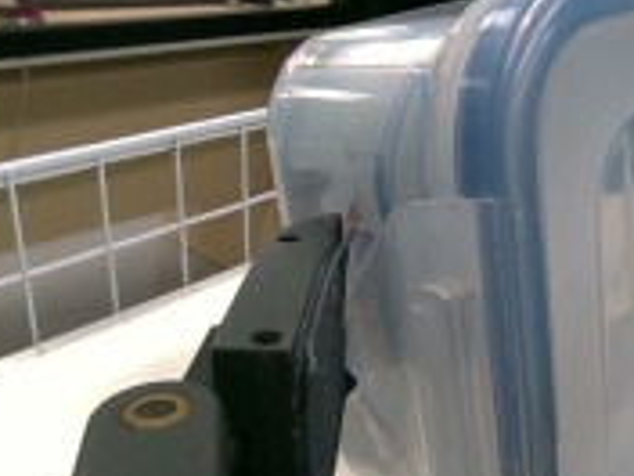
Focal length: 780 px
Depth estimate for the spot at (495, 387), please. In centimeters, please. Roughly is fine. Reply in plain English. Close to 10 cm.
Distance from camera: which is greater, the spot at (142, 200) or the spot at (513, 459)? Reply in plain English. The spot at (142, 200) is deeper.
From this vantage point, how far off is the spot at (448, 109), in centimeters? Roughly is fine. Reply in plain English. Maybe 9 cm.
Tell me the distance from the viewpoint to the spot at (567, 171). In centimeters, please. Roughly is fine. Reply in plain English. Maybe 10 cm.
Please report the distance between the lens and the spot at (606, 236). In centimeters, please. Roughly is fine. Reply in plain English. Roughly 11 cm.
